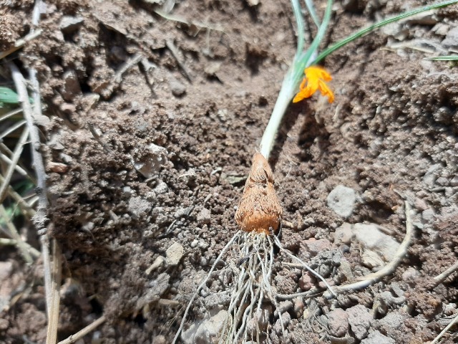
Operator: So how far away from us is the pebble at column 150, row 160 in this picture?
Robot: It's roughly 18.2 cm from the lens.
Operator: How far is the pebble at column 150, row 160 to the twig at column 35, row 150?
Robot: Approximately 4.2 cm.
Operator: What's the range from the camera to the root at column 304, row 265?
Robot: That's 18.0 cm.
Operator: what is distance of the small stone at column 376, row 240 to the camera
Robot: The camera is 17.6 cm from the small stone at column 376, row 240.
Operator: Work out how far the spot at pixel column 312, row 253 is from the camera's viewpoint.
Robot: 18.5 cm from the camera.
Operator: Need the closer of the orange flower at column 314, row 84 and the twig at column 35, row 150 to the camera.
Robot: Pretty sure it's the twig.
Operator: Does the spot at pixel column 411, row 190 or the spot at pixel column 297, row 67 sit farther from the camera?
Robot: The spot at pixel column 297, row 67, by depth.
